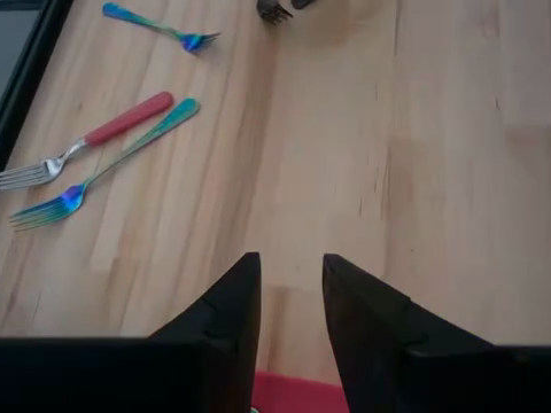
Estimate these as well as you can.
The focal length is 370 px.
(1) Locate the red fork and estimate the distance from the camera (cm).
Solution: (85, 145), 36.7 cm
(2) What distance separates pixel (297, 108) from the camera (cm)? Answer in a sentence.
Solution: In camera coordinates, pixel (297, 108) has a depth of 35.2 cm.
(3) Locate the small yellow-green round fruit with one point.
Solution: I can't see the small yellow-green round fruit here.
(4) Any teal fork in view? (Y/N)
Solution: Y
